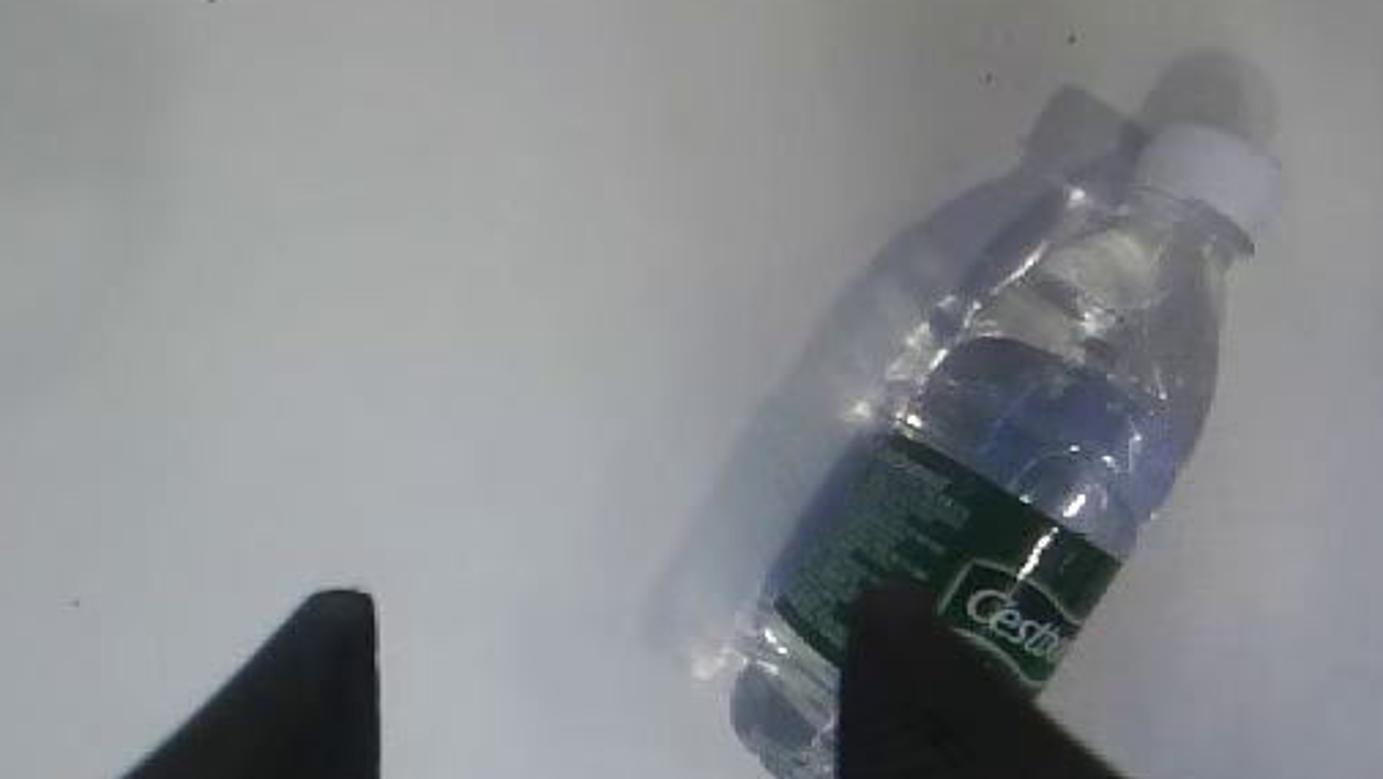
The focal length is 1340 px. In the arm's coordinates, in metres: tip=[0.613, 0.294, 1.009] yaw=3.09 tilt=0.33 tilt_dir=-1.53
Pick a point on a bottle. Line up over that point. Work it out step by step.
Bottle: at (1020, 512)
Spot straight below the gripper: (625, 415)
Gap right in the picture: about 0.086 m
Gap up in the picture: about -0.015 m
Picture right, in the arm's axes = (cos(yaw), sin(yaw)) = (cos(3.09), sin(3.09)) = (-0.999, 0.052)
Picture up, in the arm's axes = (-sin(yaw), cos(yaw)) = (-0.052, -0.999)
Move = gap right * picture right + gap up * picture up = 0.086 * (-0.999, 0.052) + (-0.015) * (-0.052, -0.999) = (-0.085, 0.019) m
New position = tip + move = (0.613, 0.294) + (-0.085, 0.019) = (0.528, 0.313) m
Distance to move = sqrt((-0.085)^2 + 0.019^2) = 0.087 m
Already lined up (within 0.02 m)? 0.087 >= 0.02, so no
